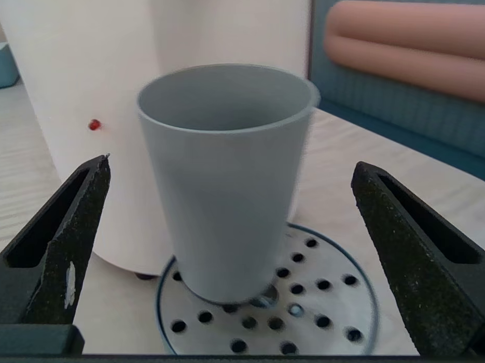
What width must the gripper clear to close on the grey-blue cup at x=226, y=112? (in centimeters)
6.5 cm

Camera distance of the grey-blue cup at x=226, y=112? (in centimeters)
18.6 cm

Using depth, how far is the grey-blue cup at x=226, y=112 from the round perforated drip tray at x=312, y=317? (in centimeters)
11.8 cm

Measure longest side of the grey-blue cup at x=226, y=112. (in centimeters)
12.1 cm

